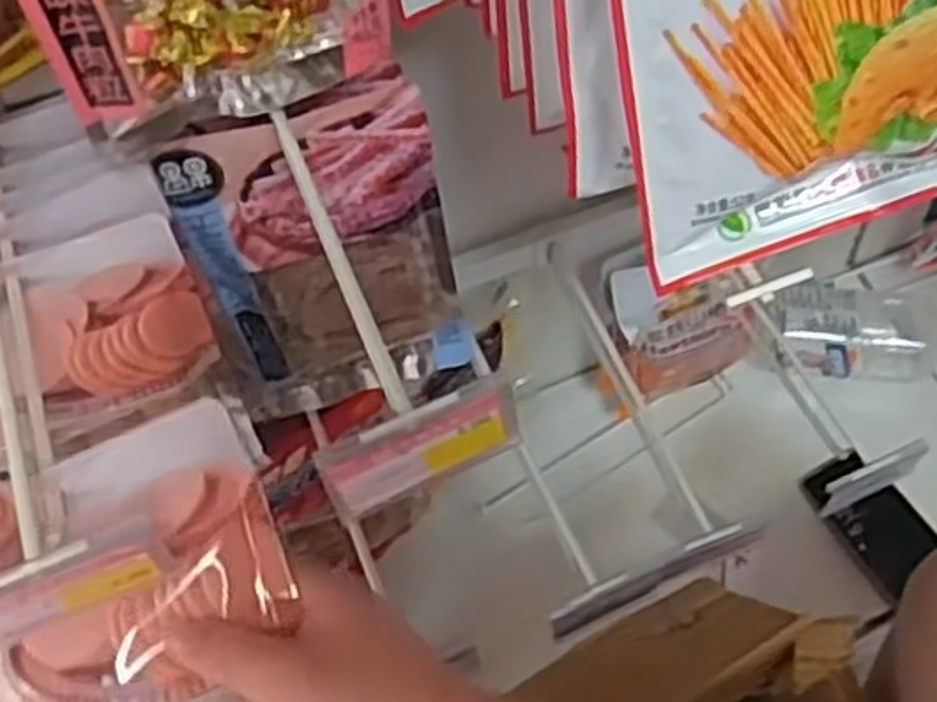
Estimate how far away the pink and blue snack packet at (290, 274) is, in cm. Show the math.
Opposite edges: (322, 93), (415, 400)
Real span: about 19.7 cm
Span in the image = sqrt((415 - 322)^2 + (400 - 93)^2) = 321 px
Focal length: about 1090 px
Depth = focal length * real span / span in the image = 1090 * 19.7 / 321 = 66.9 cm
